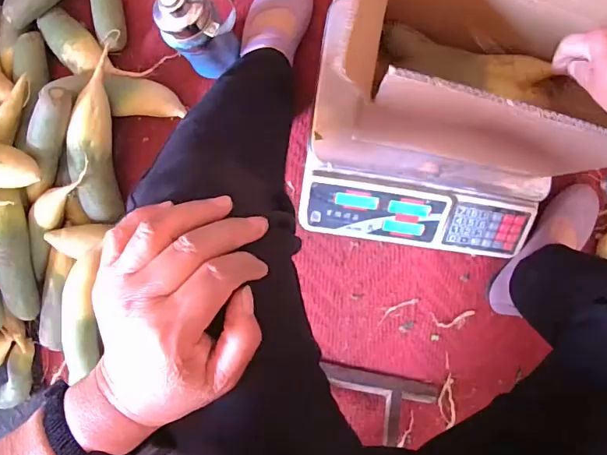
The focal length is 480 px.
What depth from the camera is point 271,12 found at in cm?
60.5

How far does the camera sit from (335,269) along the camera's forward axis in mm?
709

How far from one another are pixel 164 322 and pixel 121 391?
6.6cm

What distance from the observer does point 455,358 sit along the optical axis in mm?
721

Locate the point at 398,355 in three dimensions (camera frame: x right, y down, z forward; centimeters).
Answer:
(14.8, 20.1, 72.5)

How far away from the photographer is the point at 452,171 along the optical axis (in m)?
0.583

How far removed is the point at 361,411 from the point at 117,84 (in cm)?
62.6

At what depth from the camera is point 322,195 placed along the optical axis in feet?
2.060

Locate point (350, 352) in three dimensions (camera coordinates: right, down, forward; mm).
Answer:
(72, 195, 726)

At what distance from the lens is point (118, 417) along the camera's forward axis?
0.248 m

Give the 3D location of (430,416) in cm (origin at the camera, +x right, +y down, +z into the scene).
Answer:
(20.7, 31.4, 72.9)

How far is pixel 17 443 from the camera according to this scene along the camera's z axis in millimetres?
251

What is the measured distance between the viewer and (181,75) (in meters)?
0.630

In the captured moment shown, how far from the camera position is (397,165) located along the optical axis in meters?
0.579
